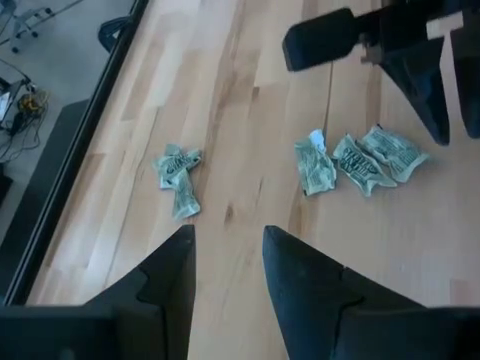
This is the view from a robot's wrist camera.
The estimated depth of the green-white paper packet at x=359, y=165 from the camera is 26.0 cm.
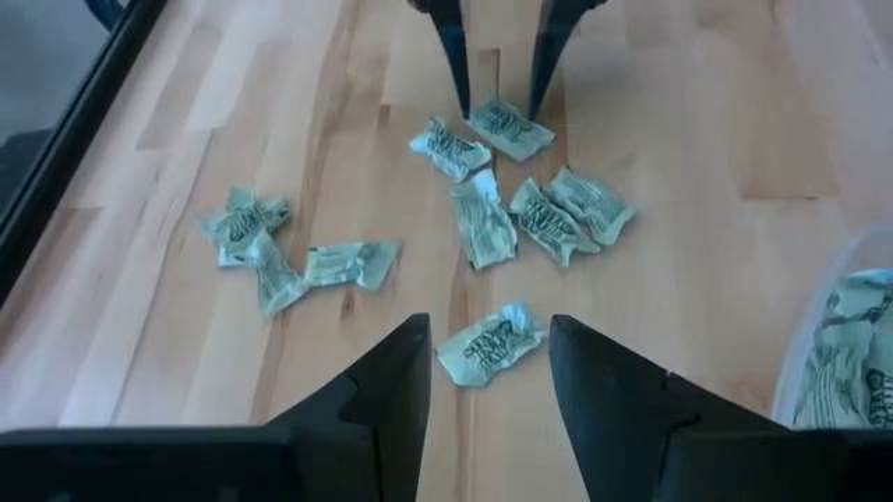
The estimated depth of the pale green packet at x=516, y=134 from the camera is 28.6 cm.
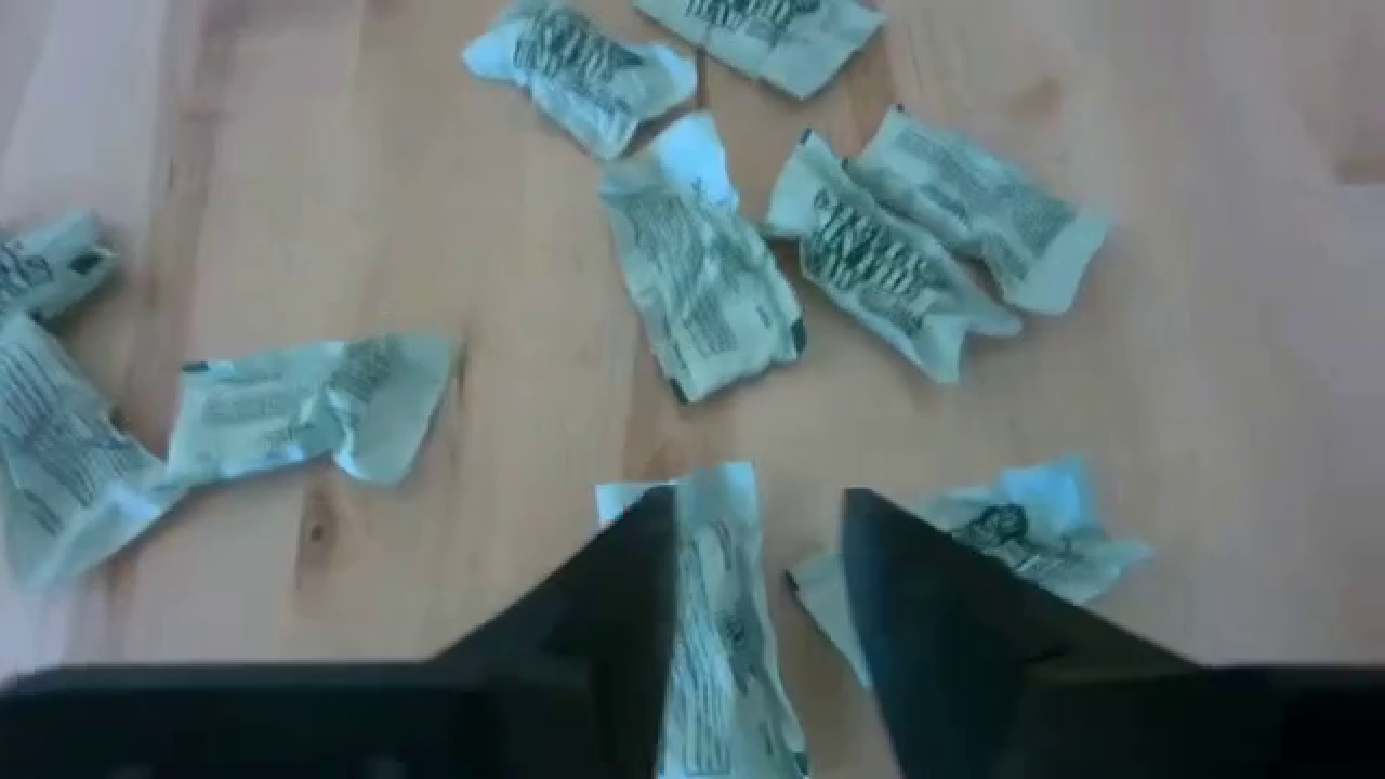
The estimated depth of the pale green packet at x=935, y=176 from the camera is 14.5 cm.
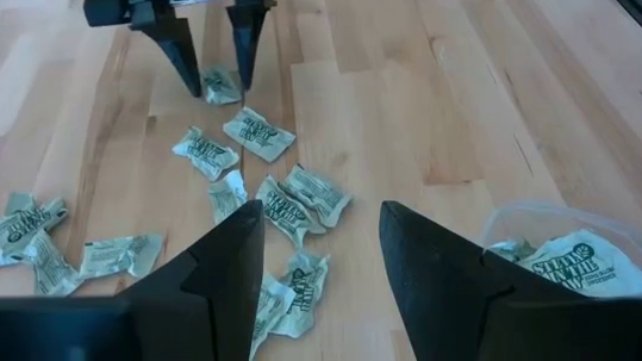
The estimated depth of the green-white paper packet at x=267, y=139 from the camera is 31.0 cm.
